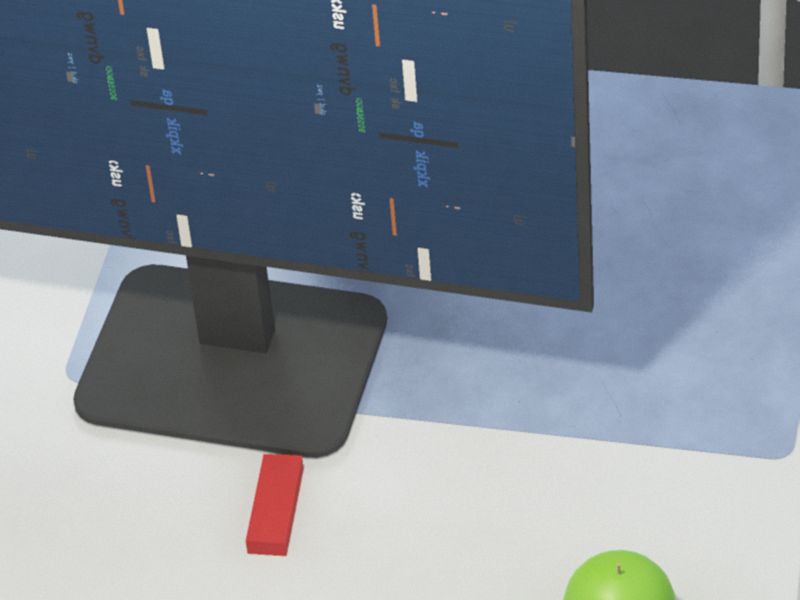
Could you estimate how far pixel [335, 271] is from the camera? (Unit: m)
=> 2.36m
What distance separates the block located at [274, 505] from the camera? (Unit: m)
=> 2.35m
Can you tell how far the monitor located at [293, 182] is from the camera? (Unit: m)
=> 2.30m
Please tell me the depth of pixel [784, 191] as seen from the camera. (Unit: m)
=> 2.57m
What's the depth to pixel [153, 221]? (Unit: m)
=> 2.37m
